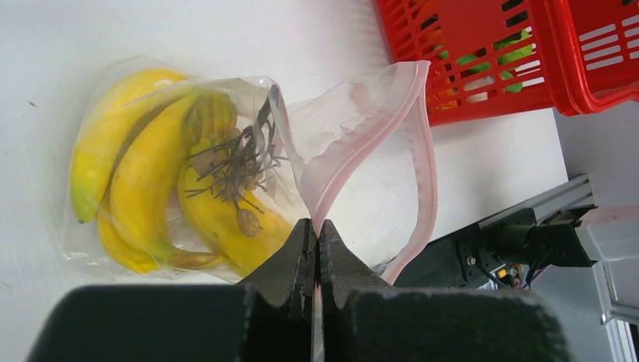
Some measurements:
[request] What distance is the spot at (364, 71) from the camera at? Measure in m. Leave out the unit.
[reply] 0.470
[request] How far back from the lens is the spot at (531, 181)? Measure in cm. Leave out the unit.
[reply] 60.0
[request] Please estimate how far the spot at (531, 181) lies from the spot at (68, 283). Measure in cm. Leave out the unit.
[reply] 68.9
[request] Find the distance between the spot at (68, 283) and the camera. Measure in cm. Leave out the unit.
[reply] 31.5
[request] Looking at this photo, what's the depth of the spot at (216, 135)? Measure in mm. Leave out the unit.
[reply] 289
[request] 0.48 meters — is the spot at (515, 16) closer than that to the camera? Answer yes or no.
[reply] Yes
